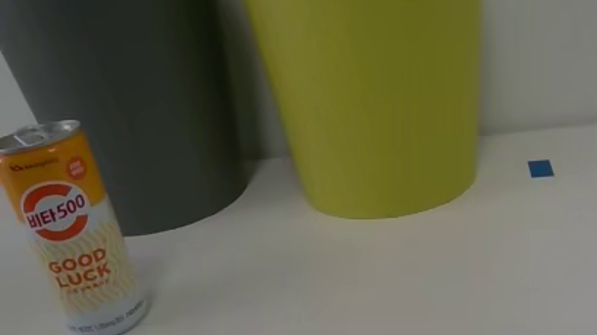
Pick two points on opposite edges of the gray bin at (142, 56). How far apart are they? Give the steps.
Physical size: about 16.0 cm
Opposite edges: (30, 104), (226, 75)
Apparent size = sqrt((226 - 30)^2 + (104 - 75)^2) = 198 px
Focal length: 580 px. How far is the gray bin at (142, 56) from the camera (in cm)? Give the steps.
Distance = focal length * physical size / apparent size = 580 * 16.0 / 198 = 46.9 cm
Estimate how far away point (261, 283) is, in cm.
40.6
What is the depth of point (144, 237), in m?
0.506
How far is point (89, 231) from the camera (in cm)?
34.2
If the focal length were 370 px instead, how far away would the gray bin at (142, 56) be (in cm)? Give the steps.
Distance = focal length * physical size / apparent size = 370 * 16.0 / 198 = 29.9 cm
